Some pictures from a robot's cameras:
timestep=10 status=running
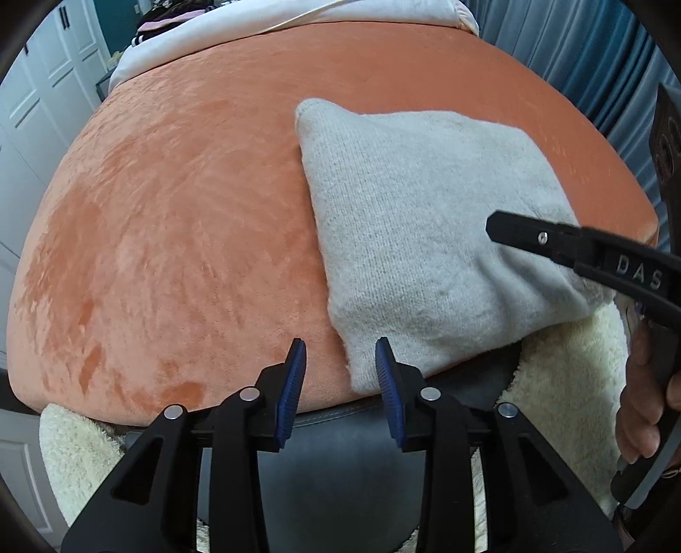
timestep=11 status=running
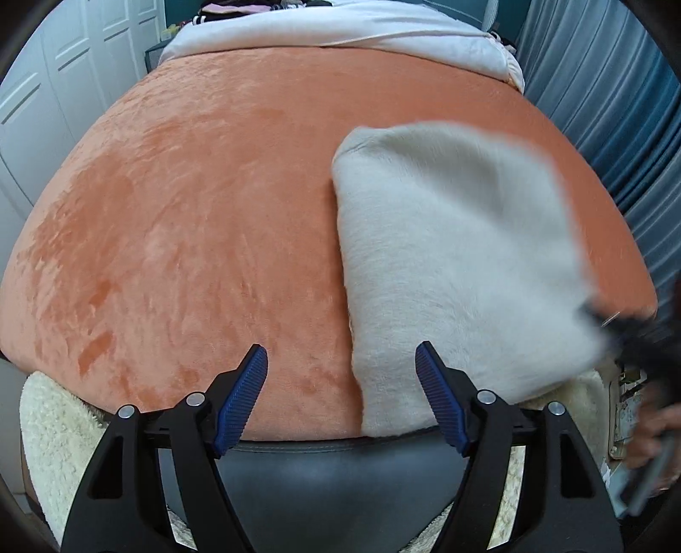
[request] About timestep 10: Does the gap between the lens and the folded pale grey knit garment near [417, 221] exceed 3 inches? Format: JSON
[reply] {"estimate": true}
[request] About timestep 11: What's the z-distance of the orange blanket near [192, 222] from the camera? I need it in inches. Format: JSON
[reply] {"estimate_in": 9.7}
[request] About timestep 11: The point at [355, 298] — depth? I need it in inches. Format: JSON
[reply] {"estimate_in": 7.8}
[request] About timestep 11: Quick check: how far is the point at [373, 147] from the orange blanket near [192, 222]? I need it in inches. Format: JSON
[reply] {"estimate_in": 8.2}
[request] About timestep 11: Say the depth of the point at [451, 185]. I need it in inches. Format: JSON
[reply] {"estimate_in": 9.5}
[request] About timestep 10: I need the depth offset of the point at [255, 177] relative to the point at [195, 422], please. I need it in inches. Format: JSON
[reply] {"estimate_in": 7.3}
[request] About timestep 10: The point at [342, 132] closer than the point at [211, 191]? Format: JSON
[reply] {"estimate": true}
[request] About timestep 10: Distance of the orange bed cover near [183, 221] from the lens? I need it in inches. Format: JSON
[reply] {"estimate_in": 9.0}
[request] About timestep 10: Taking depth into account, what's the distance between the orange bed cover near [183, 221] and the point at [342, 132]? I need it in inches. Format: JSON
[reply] {"estimate_in": 6.9}
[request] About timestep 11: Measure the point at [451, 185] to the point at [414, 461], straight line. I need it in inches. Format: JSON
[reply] {"estimate_in": 10.3}
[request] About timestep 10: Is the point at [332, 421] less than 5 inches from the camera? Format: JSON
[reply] {"estimate": false}
